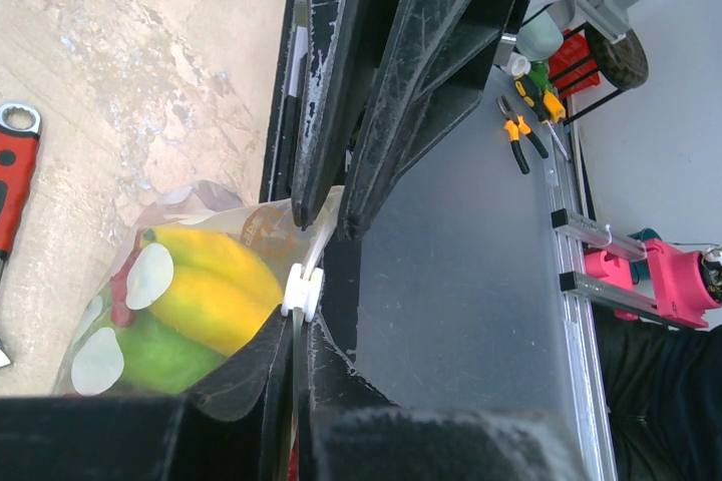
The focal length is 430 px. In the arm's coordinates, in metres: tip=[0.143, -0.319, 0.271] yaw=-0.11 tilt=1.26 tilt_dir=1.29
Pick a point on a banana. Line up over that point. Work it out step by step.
Banana: pixel (205, 306)
Going straight down, the gripper lands at: (159, 370)
Offset right in the picture: about -0.014 m, ignoring height (the point only appears right of the landing spot because of the viewpoint)
Offset up in the picture: about 0.017 m
Picture right, in the arm's axes = (cos(yaw), sin(yaw)) = (cos(-0.11), sin(-0.11)) = (0.994, -0.110)
Picture up, in the arm's axes = (-sin(yaw), cos(yaw)) = (0.110, 0.994)
Move = offset right * picture right + offset up * picture up = -0.014 * (0.994, -0.110) + 0.017 * (0.110, 0.994) = (-0.012, 0.018) m
Target = tip + move = (0.143, -0.319) + (-0.012, 0.018) = (0.131, -0.301) m
Distance to move = sqrt((-0.012)^2 + 0.018^2) = 0.022 m
Already lined up (within 0.02 m)? 0.022 >= 0.02, so no
